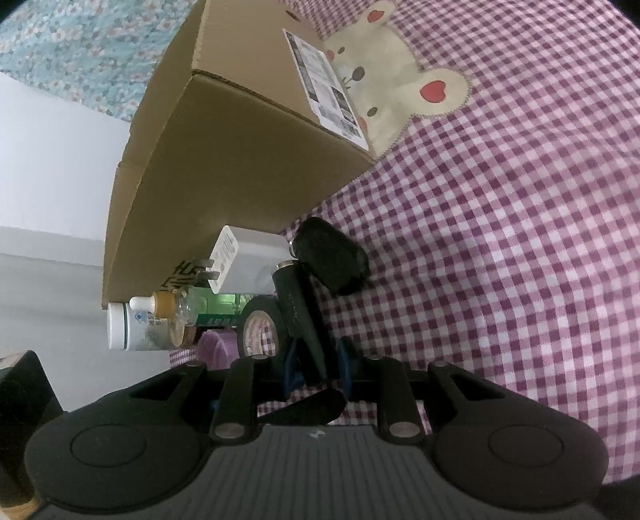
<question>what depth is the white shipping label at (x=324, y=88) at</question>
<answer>0.15 meters</answer>
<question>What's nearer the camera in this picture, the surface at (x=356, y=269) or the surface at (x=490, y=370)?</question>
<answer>the surface at (x=490, y=370)</answer>
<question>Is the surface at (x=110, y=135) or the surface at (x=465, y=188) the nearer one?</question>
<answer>the surface at (x=465, y=188)</answer>
